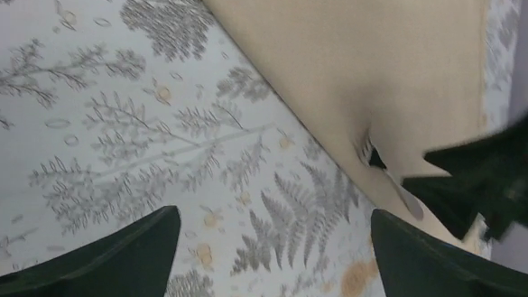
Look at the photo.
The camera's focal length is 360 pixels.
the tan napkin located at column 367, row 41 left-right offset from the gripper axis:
8.6 centimeters to the right
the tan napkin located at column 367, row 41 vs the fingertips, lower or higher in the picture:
higher
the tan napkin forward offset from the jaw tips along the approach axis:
23.2 centimeters
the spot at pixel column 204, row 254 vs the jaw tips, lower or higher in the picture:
lower
